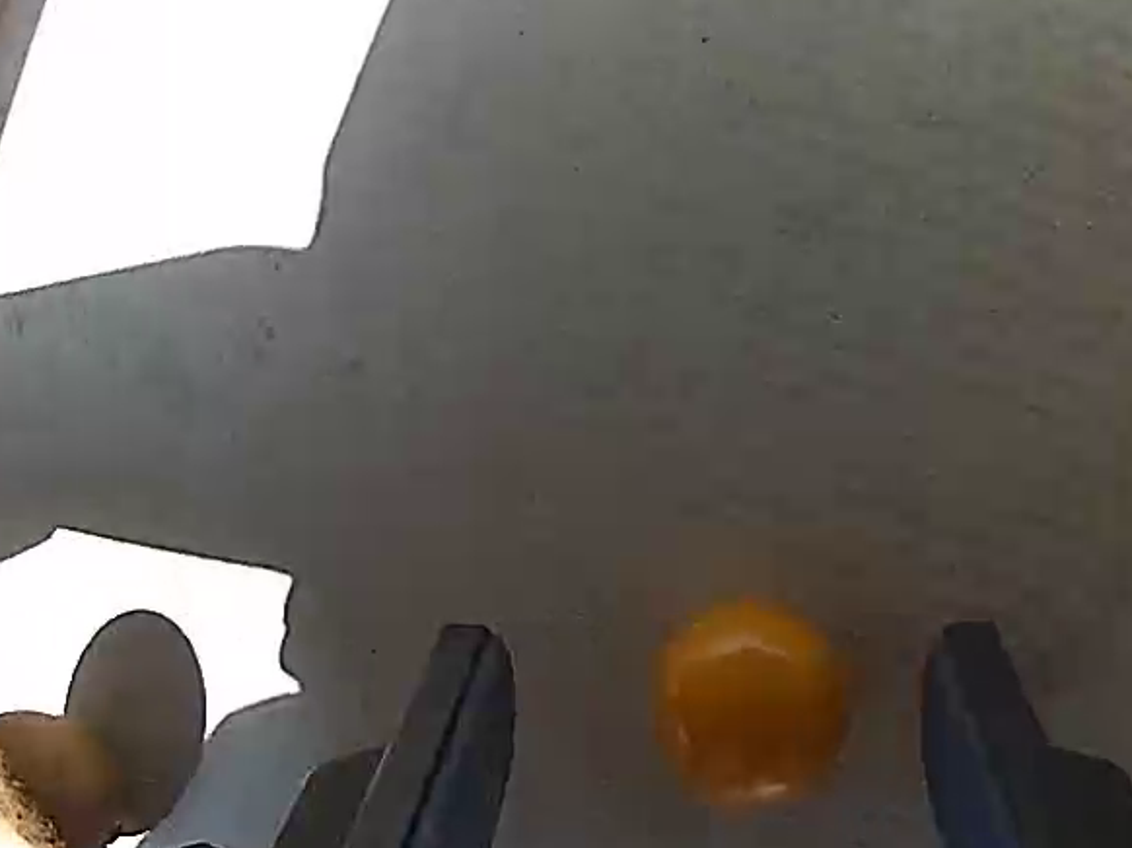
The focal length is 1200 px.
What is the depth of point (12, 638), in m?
0.17
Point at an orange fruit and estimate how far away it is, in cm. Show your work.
Pixel: (745, 685)
Opposite edges: (752, 601), (752, 804)
Apparent size = 804 - 601 = 203 px
True size ≈ 2.2 cm
Distance = focal length * true size / apparent size = 1200 * 2.2 / 203 = 13.0 cm
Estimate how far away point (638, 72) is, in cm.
14.1
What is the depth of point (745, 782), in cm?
12.0
